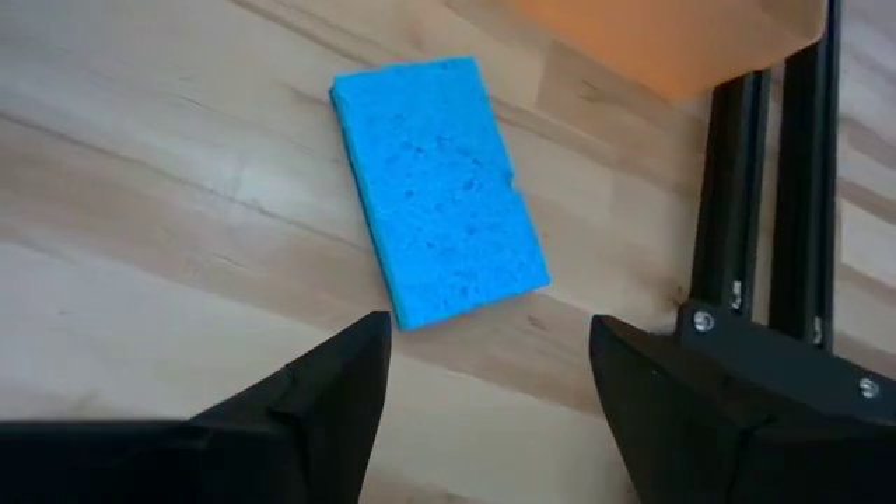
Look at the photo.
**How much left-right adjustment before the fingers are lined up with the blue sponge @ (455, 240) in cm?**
0.8 to the left

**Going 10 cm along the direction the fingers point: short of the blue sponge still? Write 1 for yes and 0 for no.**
0

